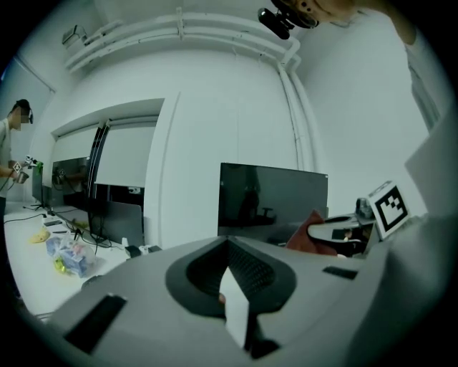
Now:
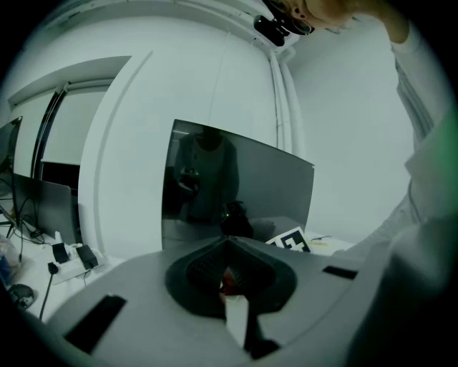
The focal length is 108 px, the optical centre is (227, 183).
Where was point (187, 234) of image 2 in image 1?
[233, 233]
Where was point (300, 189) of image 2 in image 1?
[315, 198]
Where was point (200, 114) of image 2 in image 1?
[230, 145]
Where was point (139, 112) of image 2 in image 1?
[185, 149]
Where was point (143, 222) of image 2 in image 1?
[196, 228]
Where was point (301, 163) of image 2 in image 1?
[314, 176]
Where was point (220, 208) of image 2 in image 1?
[253, 216]
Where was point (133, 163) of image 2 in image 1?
[187, 187]
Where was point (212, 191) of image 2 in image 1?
[247, 206]
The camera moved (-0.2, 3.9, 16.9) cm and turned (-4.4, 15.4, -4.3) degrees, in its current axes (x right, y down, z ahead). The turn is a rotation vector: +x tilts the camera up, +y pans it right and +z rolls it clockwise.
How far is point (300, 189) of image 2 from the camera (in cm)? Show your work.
Match in image 1: (315, 198)
Lens distortion: too large to triangulate
Estimated depth ≈ 41.3 cm
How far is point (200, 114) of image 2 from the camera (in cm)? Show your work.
Match in image 1: (230, 145)
Lens distortion: too large to triangulate
Estimated depth ≈ 48.7 cm
